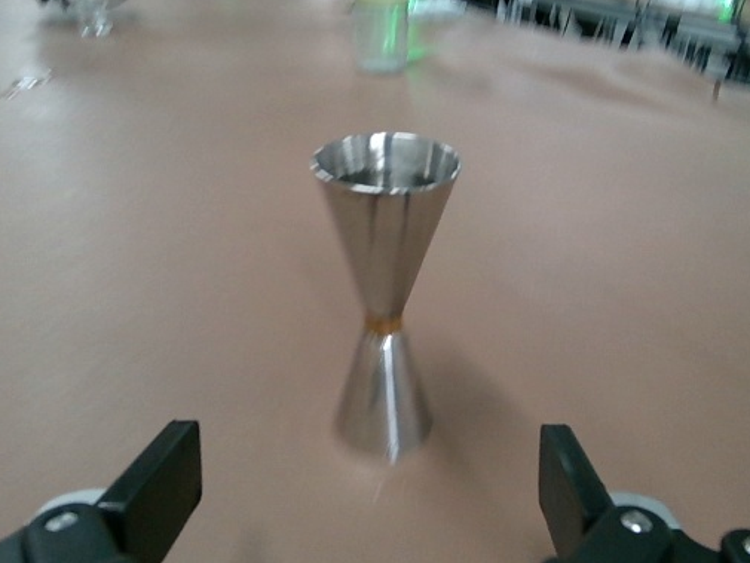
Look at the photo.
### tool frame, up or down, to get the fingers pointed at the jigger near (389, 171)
up

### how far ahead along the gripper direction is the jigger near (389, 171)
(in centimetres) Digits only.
5.9

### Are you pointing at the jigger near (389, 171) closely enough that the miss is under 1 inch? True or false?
False.

